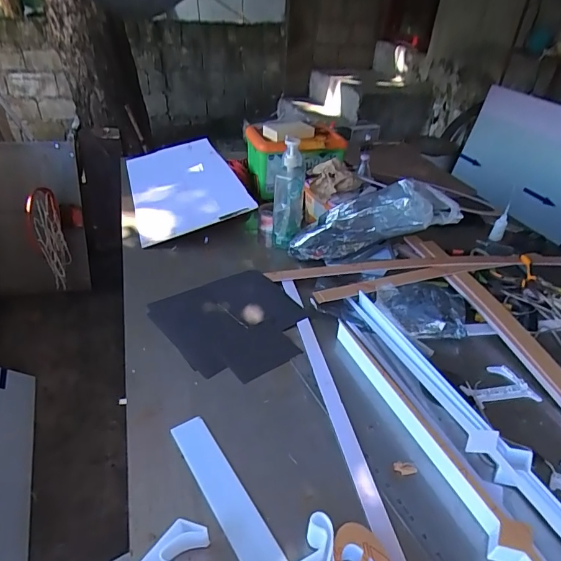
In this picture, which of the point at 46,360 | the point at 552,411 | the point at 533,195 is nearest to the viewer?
the point at 552,411

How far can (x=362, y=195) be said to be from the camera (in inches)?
45.07

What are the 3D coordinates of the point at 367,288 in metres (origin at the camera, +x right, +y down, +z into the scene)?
(0.200, 0.018, 0.975)

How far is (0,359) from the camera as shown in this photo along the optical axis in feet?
5.782

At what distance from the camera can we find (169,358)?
821 mm

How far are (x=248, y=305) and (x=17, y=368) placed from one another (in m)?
1.394

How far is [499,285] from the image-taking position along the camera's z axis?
1060mm

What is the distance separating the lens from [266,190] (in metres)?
1.404

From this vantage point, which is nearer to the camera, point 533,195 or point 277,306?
point 277,306

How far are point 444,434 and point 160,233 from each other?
2.959 ft

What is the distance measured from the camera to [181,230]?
1188 millimetres

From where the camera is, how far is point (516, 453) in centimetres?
63.0

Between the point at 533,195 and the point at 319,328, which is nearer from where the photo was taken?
the point at 319,328

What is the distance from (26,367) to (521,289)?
6.191 ft

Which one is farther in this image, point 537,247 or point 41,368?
point 41,368

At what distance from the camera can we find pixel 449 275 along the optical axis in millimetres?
1026

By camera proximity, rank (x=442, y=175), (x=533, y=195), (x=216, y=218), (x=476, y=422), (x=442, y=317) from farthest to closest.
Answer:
(x=533, y=195) > (x=442, y=175) > (x=216, y=218) > (x=442, y=317) > (x=476, y=422)

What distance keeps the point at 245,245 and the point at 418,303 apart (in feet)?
1.744

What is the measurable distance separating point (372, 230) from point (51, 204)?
171.7 centimetres

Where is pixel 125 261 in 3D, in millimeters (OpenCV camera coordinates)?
(-414, -50, 1125)

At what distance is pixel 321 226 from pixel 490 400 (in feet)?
1.819

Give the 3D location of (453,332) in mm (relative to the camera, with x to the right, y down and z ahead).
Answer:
(360, 108, 877)

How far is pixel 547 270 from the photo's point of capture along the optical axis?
3.552ft
